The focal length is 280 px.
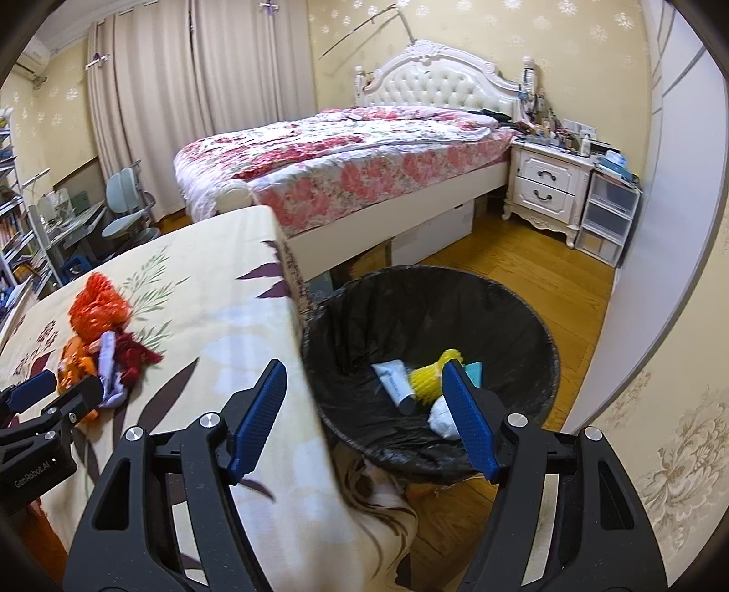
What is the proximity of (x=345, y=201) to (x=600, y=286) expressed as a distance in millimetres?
1355

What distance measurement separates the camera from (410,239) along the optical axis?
122.8cm

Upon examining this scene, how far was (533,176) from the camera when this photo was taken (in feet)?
4.447

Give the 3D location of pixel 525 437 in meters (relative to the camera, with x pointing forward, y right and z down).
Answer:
(0.064, 0.046, 0.041)

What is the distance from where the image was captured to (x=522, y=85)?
1.287 metres

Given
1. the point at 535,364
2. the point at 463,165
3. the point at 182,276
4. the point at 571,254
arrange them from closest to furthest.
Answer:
1. the point at 535,364
2. the point at 182,276
3. the point at 463,165
4. the point at 571,254

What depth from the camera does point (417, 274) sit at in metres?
0.371

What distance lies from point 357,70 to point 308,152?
2471 millimetres

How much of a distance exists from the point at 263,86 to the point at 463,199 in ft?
8.275

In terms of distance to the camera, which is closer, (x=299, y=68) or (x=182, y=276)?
(x=182, y=276)

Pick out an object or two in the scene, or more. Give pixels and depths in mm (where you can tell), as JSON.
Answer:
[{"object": "black-lined bin", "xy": [501, 296], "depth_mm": 323}, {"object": "bed", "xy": [346, 155], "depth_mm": 799}, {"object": "yellow net", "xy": [428, 378]}, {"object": "white wad", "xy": [442, 417], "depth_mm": 293}, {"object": "white tube", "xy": [392, 380], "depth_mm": 336}, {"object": "white nightstand", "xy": [547, 182], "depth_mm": 1305}]

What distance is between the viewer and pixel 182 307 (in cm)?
23.8

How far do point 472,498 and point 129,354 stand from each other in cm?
77.9

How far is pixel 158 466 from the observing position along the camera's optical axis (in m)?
0.054

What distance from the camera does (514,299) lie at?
309mm

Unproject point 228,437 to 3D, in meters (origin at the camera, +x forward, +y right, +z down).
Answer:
(0.067, -0.040, 0.041)

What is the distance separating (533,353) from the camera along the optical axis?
0.268 m

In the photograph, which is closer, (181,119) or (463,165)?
(463,165)
